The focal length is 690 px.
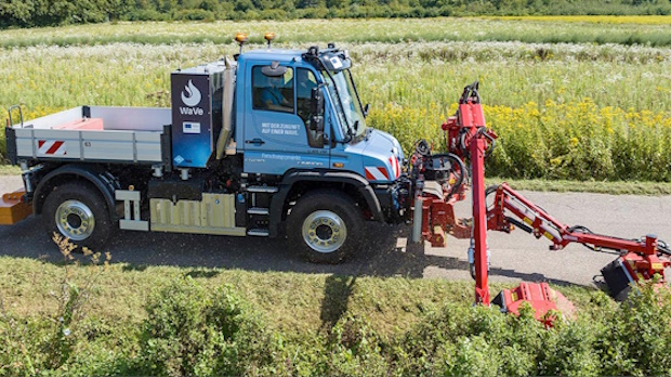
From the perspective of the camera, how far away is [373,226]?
1131 cm

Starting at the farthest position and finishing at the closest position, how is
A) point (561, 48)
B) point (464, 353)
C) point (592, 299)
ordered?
point (561, 48) → point (592, 299) → point (464, 353)

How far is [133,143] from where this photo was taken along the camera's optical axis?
383 inches

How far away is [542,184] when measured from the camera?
13.7 metres

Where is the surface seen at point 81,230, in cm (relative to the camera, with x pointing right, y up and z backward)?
(-376, -62, -1023)

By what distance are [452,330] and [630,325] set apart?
172cm

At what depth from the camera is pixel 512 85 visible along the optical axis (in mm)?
19844

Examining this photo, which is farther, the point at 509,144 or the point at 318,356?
the point at 509,144

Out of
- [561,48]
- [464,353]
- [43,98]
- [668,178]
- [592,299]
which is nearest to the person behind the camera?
[464,353]

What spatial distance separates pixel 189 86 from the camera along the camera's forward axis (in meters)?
9.47

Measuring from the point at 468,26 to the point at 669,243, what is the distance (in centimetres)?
4079

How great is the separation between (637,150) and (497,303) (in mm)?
7607

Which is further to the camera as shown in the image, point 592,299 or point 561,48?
point 561,48

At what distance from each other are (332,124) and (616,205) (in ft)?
20.5

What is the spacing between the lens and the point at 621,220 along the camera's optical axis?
11875mm

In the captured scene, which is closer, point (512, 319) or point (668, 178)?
point (512, 319)

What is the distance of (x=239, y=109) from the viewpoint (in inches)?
375

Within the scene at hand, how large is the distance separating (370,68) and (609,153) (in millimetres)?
10457

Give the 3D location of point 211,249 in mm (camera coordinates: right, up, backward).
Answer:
(-1884, -930, -10492)

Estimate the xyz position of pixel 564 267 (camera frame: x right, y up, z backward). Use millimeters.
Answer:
(3271, -1121, -9859)

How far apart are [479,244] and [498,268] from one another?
1.98 m

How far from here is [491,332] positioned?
21.8 ft

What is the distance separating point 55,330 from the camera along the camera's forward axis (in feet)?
25.0
